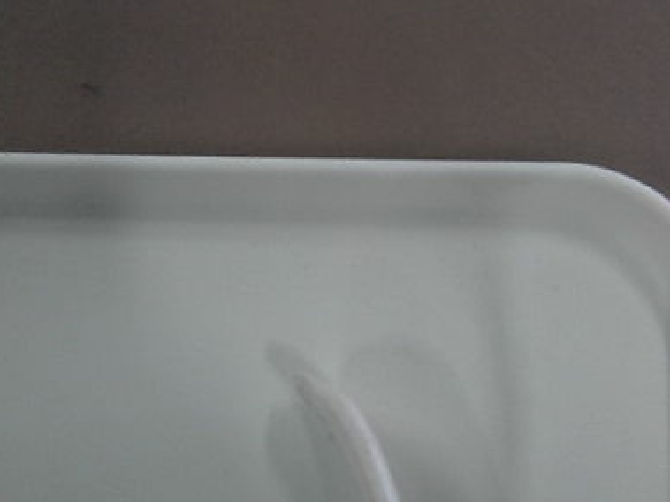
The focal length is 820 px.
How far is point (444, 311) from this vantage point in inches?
6.84

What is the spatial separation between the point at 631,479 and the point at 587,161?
0.067 meters

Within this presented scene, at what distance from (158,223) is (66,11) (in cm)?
5.7

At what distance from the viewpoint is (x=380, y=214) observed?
7.00 inches

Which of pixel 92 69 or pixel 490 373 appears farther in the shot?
pixel 92 69

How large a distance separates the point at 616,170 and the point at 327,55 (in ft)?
0.226

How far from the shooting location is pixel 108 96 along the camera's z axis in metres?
0.190

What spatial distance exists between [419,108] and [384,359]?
2.21 inches

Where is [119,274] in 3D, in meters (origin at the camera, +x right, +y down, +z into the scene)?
(-0.047, 0.005, 0.180)

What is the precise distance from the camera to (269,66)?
18.8 cm

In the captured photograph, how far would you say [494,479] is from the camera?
0.167 m

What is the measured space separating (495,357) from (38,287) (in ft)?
0.327

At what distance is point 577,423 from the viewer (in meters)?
0.168

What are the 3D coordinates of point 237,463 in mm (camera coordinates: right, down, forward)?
(-20, 44, 171)

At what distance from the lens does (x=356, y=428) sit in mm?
171

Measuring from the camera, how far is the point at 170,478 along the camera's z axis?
17.2cm

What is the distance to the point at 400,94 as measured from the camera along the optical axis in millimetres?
184

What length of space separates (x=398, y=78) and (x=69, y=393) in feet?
0.325

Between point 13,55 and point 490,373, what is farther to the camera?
point 13,55

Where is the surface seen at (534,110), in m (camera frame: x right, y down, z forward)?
(0.044, -0.031, 0.181)
